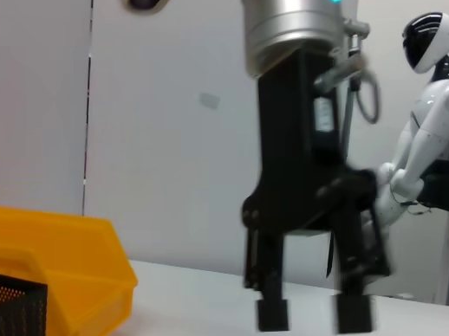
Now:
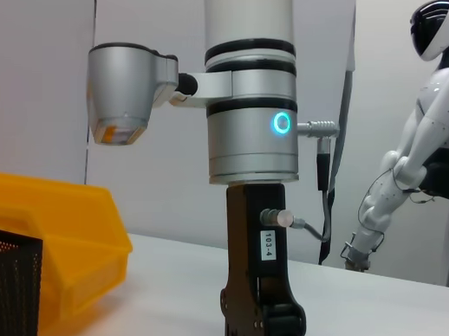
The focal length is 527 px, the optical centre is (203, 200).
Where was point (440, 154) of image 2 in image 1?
[437, 166]
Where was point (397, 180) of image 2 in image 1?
[394, 193]
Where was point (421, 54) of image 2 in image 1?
[414, 67]
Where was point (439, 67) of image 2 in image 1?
[433, 79]
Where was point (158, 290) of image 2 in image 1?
[164, 324]
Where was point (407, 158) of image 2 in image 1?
[404, 171]
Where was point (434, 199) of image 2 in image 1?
[431, 210]
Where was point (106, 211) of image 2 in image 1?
[109, 244]
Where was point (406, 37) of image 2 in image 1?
[399, 51]
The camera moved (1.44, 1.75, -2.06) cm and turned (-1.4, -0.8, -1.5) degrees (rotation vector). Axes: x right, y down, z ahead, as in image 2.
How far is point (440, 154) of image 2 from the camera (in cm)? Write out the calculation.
Same point in image 1: (437, 166)
Lens distortion: small
With the camera's turn undone = (437, 166) rotated by (1.4, 0.8, 1.5) degrees = (447, 159)
Disparity in x = 447 - 440 = 7 px, too small to triangulate
Estimated depth ~ 185.5 cm
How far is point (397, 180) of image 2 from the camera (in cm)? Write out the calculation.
Same point in image 1: (394, 193)
Lens distortion: small
With the camera's turn undone = (394, 193) rotated by (1.4, 0.8, 1.5) degrees = (403, 185)
Disparity in x = 403 - 397 = 6 px, too small to triangulate
Estimated depth ~ 180.5 cm
